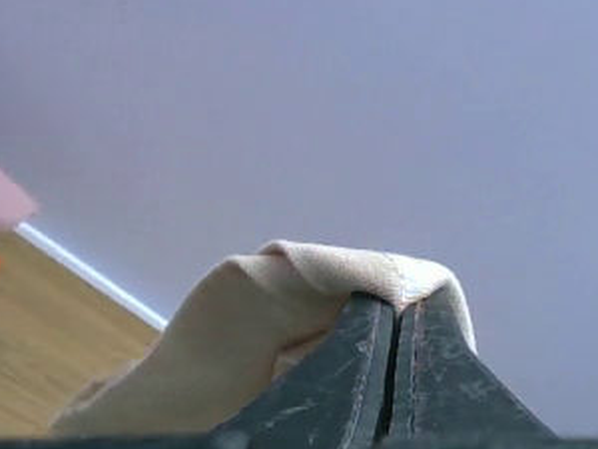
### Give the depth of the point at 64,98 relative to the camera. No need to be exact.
0.81 metres from the camera.

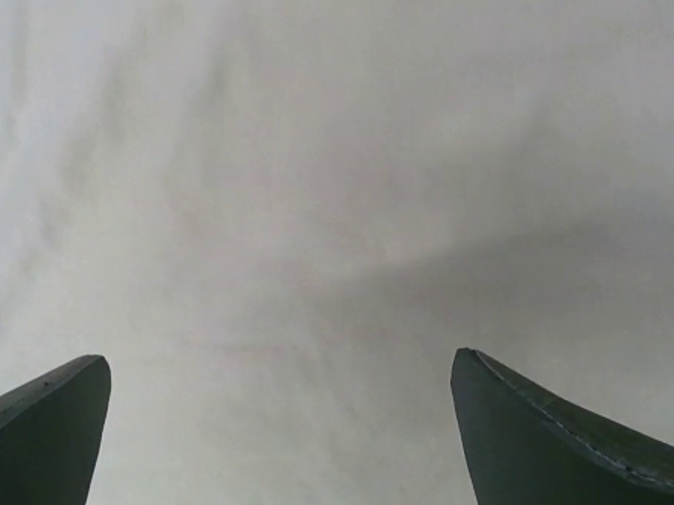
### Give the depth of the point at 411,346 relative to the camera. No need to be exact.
0.22 metres from the camera.

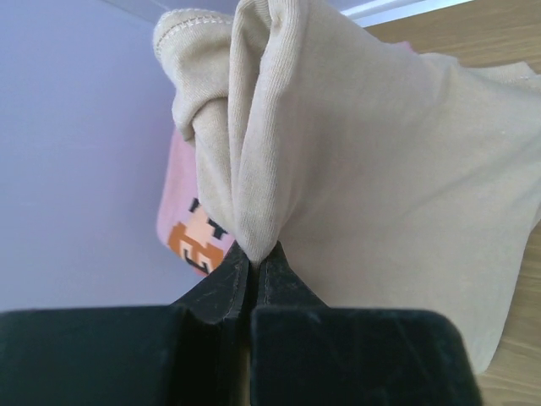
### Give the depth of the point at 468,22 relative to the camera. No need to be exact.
0.26 metres from the camera.

